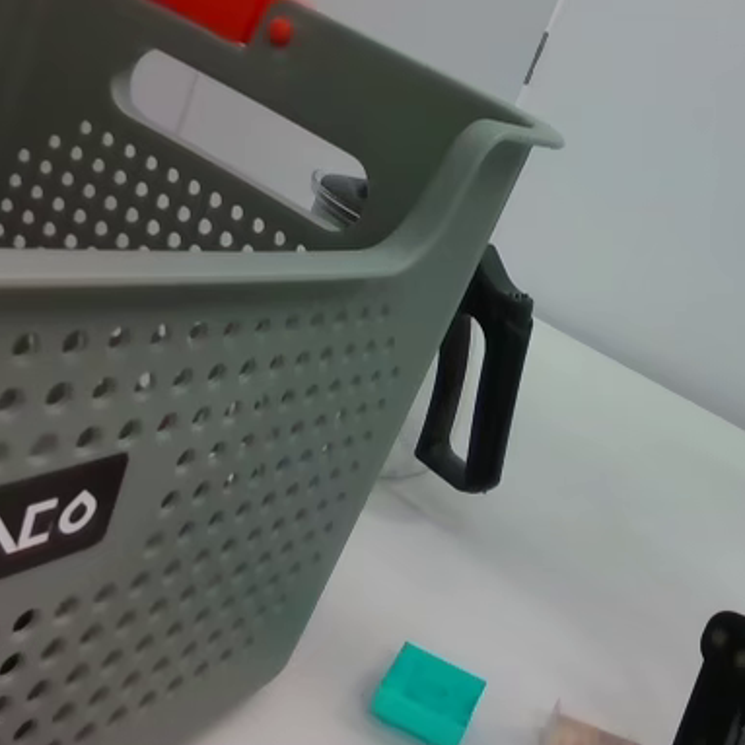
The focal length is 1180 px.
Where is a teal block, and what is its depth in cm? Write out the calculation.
Position in the image: (428, 695)
Opposite edges: (384, 676), (469, 720)
Size in pixels = √((469 - 384)² + (720 - 676)²) = 96 px
Physical size ≈ 3.1 cm
Distance = focal length × physical size / size in pixels = 1180 × 3.1 / 96 = 38.1 cm
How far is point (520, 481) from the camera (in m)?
0.621
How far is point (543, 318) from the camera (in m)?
0.955
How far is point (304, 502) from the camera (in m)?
0.314
